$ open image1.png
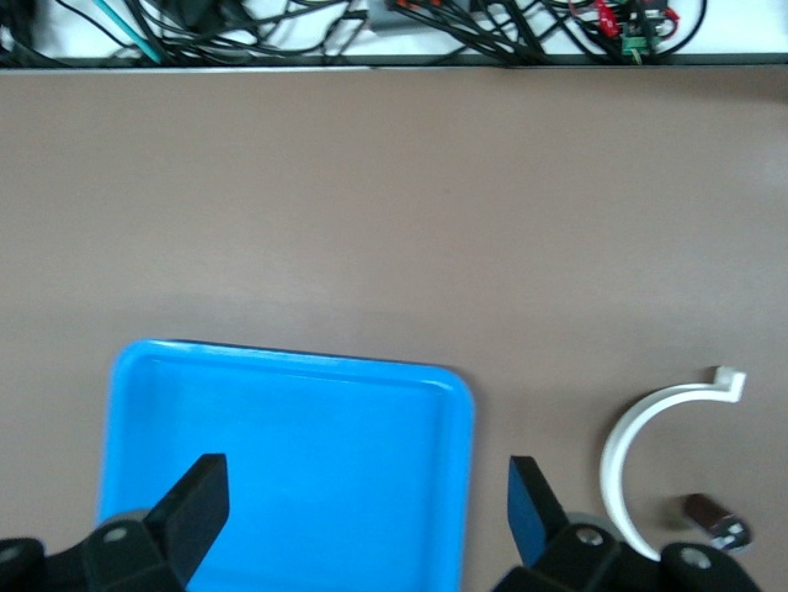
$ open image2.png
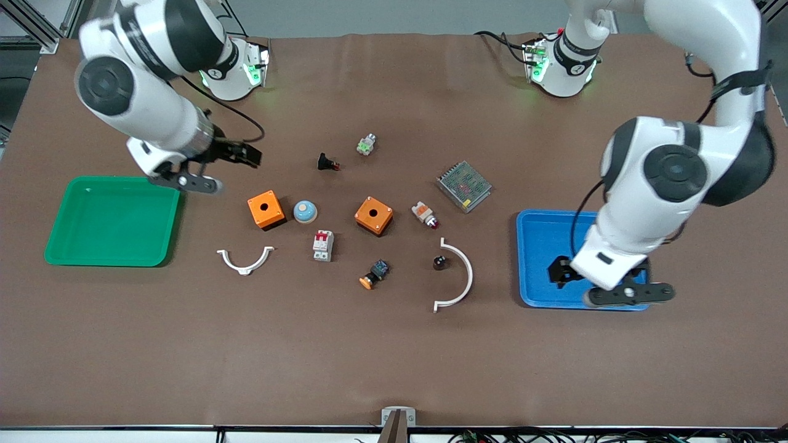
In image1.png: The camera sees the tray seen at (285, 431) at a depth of 448 millimeters.
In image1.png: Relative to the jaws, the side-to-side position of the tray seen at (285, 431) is 96 millimeters left.
